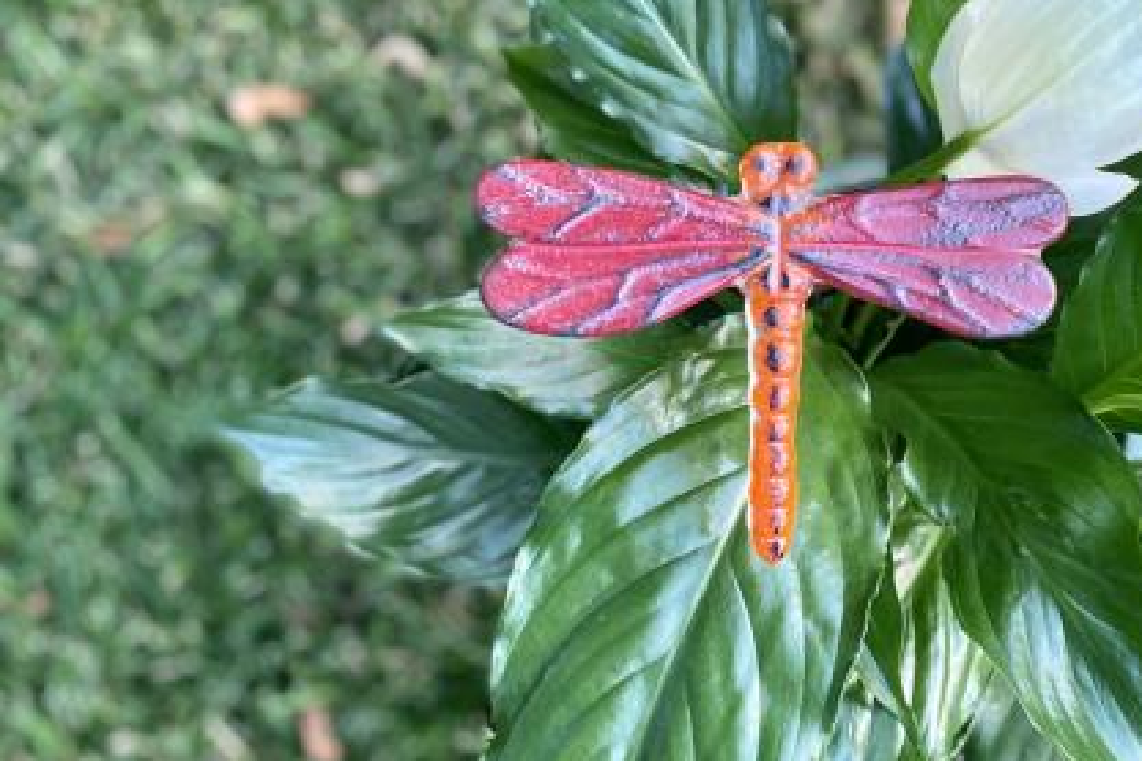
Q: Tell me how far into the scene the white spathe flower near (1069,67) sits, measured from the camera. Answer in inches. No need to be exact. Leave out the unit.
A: 23
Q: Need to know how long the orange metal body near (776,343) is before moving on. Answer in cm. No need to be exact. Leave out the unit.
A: 10
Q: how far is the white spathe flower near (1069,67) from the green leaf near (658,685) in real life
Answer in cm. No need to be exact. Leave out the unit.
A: 17
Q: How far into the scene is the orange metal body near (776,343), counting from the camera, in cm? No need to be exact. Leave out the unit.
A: 59
